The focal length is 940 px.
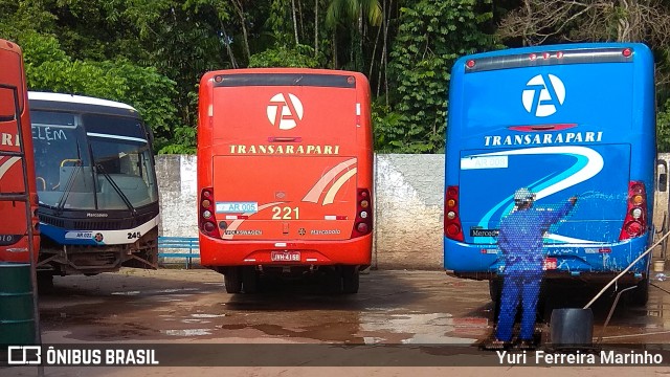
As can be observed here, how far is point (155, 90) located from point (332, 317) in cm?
1341

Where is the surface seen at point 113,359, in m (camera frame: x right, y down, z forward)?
(-2.14, 1.65, 9.12)

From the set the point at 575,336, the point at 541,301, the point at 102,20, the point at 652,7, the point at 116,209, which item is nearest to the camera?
the point at 575,336

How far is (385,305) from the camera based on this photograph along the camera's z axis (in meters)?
13.5

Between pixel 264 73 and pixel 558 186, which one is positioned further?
pixel 264 73

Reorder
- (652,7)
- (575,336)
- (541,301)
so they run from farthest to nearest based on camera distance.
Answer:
(652,7) → (541,301) → (575,336)

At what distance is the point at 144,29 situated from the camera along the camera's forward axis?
25.3 metres

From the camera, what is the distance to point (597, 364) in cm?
858

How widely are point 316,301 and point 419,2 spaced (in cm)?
1333

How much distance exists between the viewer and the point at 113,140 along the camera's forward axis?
566 inches

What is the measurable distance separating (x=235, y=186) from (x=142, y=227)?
277 cm

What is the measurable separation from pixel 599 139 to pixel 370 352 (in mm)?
3476

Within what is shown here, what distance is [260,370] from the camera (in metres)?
8.48

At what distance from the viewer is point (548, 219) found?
33.2 feet

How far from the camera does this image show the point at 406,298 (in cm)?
1430

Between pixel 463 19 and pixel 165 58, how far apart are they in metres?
8.71

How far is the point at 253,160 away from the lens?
40.1ft

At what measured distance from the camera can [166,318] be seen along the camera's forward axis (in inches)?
476

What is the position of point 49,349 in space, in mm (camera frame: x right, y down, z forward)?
(-2857, 1609, 9453)

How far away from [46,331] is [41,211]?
2824 mm

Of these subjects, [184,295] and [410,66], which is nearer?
[184,295]

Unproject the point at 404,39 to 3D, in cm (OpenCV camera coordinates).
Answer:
(184, -393, 2489)
